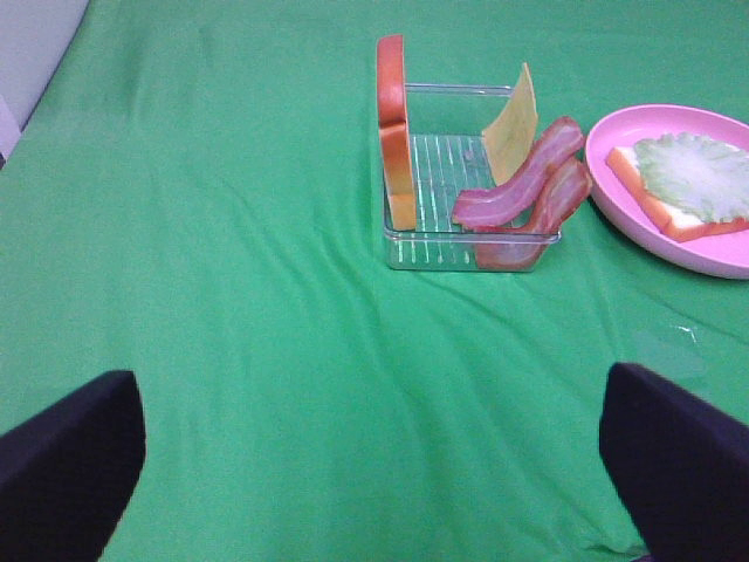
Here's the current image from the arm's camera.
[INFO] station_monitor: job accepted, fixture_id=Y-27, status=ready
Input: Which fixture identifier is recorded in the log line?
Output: Fixture Y-27
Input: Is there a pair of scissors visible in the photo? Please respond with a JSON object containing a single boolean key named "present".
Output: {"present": false}
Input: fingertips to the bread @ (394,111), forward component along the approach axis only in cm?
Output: 31.8cm forward.
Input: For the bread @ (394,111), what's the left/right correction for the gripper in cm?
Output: 2.1cm right.
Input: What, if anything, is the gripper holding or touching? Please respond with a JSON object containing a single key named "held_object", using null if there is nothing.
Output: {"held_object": null}
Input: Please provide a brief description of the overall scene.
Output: A green cloth covers the work surface, and a clear rectangular container holding several food items stands near the top centre. To its right, a pink plate holds a slice of bread topped with a pale green leaf. Two dark, blurred shapes, likely the gripper's fingers, appear at the lower left and lower right edges.
